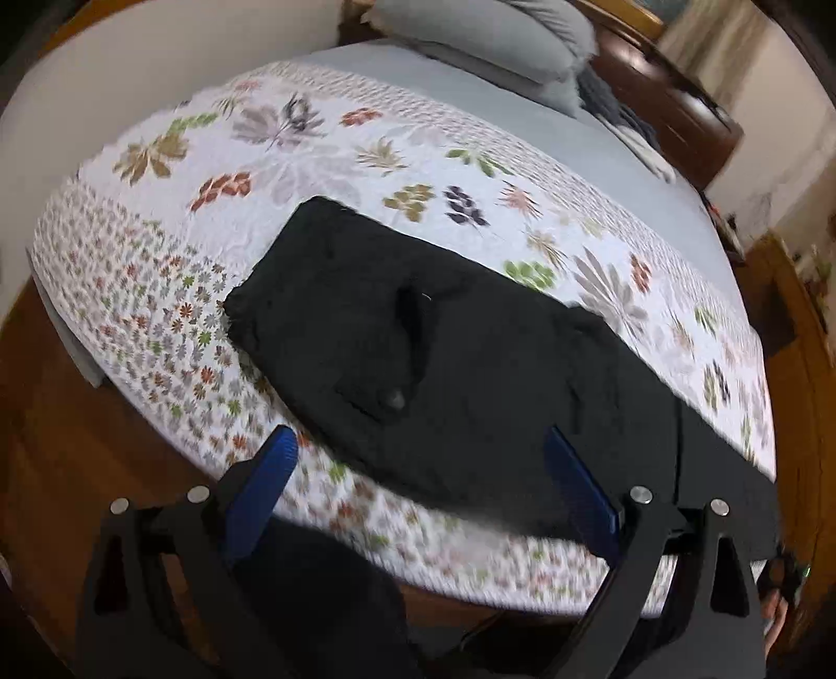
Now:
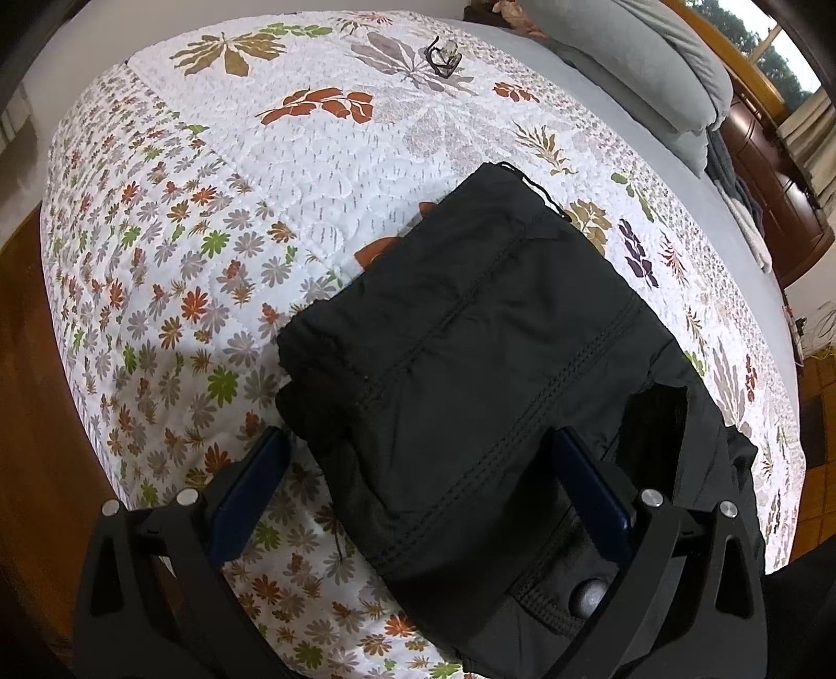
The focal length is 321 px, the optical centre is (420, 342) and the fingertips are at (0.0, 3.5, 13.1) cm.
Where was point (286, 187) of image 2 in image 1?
[215, 246]
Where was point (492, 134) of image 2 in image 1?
[334, 165]
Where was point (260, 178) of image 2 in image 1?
[200, 244]
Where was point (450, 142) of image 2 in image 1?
[301, 185]
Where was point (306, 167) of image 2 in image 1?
[222, 231]
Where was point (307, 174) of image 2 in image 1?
[223, 235]
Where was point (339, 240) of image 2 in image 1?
[245, 264]
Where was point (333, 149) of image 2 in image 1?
[233, 216]
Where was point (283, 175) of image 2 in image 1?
[212, 239]
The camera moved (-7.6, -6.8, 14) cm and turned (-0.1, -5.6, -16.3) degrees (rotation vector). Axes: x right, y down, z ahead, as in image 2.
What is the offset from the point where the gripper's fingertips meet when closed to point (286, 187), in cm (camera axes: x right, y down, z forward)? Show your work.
Match in image 1: (215, 246)
Lens distortion: too large to triangulate
Estimated depth: about 14.1 cm
Right of the camera: about -6.9 cm
Down from the camera: about -8.0 cm
Offset = (right, down, depth) - fingertips = (-6.9, -8.0, 14.1) - (0.0, 3.5, 13.1) = (-6.9, -11.5, 1.0) cm
Between the fingers? no
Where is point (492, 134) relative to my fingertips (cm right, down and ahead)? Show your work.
Match in image 1: (334, 165)
Lens distortion: too large to triangulate
Estimated depth: about 24.8 cm
Right of the camera: about 6.7 cm
Down from the camera: about -19.4 cm
Offset = (right, down, depth) - fingertips = (6.7, -19.4, 24.8) - (0.0, 3.5, 13.1) = (6.7, -22.9, 11.7) cm
Between the fingers? no
